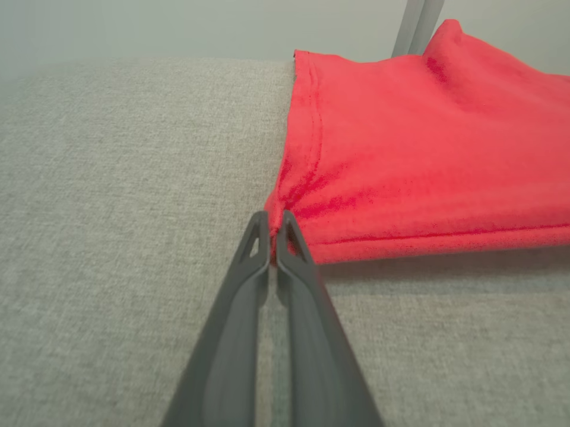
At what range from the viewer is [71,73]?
9.95 inches

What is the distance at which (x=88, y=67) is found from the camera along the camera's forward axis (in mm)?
263

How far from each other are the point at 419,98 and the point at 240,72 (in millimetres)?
152

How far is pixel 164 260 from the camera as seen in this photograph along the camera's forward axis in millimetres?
123

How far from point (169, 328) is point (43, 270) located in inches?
2.57

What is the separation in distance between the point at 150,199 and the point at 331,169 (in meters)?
0.094

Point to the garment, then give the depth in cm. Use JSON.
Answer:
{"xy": [453, 154], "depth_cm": 15.9}

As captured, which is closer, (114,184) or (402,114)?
(114,184)

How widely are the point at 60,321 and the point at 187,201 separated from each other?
73mm

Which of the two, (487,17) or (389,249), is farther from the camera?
(487,17)

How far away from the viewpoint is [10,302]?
0.353 ft

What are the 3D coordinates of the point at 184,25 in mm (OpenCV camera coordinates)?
(-190, -363, 521)

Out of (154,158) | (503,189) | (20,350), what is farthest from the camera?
(154,158)

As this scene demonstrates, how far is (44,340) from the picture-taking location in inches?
3.95

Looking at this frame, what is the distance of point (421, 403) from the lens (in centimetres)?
9.8

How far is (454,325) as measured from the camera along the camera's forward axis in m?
0.114

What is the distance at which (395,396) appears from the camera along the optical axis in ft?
0.323

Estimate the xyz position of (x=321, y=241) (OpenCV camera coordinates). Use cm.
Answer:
(1.5, 1.1, 11.7)
